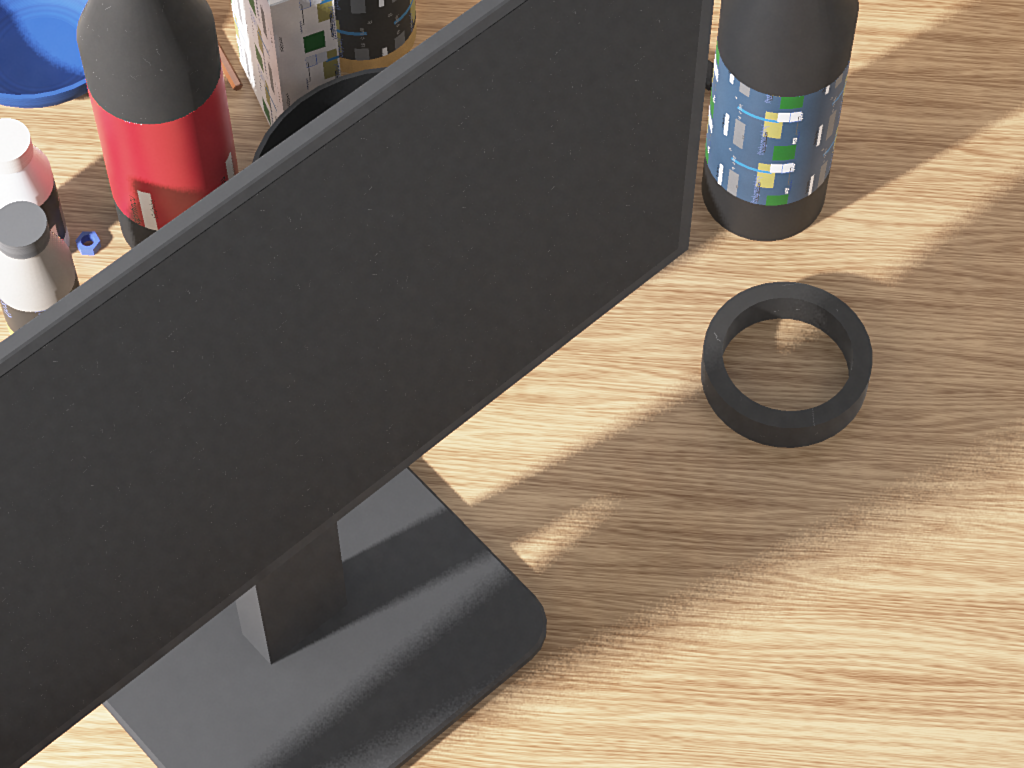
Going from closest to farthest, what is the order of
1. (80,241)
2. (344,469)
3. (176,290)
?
(176,290) < (344,469) < (80,241)

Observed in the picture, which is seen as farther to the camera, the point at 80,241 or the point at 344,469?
the point at 80,241

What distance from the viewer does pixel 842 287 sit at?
5.343 ft

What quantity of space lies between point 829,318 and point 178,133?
15.52 inches

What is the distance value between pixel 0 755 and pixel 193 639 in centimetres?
21.3

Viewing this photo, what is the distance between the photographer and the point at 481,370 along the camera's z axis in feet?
4.58

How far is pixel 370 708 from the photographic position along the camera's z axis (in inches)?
58.47

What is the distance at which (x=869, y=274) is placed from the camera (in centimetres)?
163.3

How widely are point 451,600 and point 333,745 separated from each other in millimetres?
107

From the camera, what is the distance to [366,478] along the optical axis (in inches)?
54.63

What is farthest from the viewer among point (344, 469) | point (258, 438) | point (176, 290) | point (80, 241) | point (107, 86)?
point (80, 241)

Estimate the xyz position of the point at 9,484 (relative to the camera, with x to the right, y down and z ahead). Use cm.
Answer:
(-20.9, 4.2, 113.2)

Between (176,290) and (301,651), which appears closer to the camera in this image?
(176,290)

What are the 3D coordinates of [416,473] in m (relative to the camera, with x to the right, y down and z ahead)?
(-0.055, 0.052, 1.567)

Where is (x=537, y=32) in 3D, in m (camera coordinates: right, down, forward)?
(0.011, -0.153, 1.185)

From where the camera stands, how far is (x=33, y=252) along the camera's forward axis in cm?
149.0

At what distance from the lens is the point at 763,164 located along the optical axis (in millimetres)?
1574

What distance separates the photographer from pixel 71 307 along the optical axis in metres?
1.07

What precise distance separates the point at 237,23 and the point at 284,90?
0.09 metres

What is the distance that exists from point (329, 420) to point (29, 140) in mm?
341

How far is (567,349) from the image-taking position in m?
1.61

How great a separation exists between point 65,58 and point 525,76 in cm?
58.1
